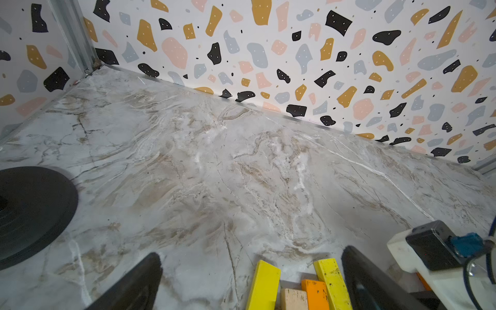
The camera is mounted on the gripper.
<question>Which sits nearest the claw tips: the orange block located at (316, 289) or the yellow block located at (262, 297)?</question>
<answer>the yellow block</answer>
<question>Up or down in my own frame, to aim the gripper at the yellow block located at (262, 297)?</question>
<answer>down</answer>
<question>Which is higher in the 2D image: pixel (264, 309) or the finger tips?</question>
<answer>the finger tips</answer>
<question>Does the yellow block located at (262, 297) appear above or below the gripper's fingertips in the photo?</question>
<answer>below</answer>
